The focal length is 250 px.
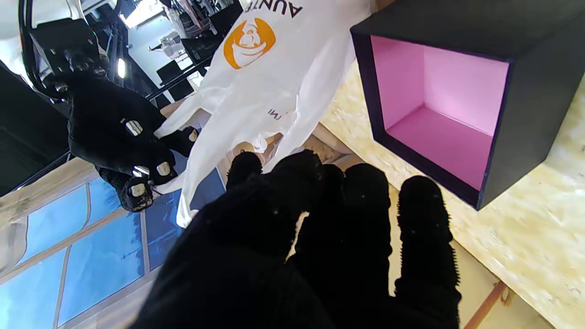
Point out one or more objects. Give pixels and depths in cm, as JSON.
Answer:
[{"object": "bag", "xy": [274, 82], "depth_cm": 22.4}, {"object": "open box", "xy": [439, 118], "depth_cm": 27.1}]

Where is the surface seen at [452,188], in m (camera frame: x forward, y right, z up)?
(0.213, 0.139, -0.017)

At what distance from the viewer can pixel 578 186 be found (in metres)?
0.19

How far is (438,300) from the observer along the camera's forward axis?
9.4 centimetres

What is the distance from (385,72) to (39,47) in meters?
0.31

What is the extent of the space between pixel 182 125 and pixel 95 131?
2.98 inches

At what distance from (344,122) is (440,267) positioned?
1.540ft

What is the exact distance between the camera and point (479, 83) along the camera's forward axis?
0.22m

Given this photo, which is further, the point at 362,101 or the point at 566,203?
the point at 362,101

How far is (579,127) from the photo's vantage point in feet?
0.55

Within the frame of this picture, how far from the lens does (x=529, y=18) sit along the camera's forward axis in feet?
0.43

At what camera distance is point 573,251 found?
225 millimetres

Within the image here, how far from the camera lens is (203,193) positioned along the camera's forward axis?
62.6cm

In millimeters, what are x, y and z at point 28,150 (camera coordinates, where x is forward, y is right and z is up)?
(2980, -3186, 225)

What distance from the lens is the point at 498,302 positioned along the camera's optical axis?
367 mm

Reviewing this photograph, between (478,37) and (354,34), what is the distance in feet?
0.30

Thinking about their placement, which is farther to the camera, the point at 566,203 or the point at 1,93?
the point at 1,93
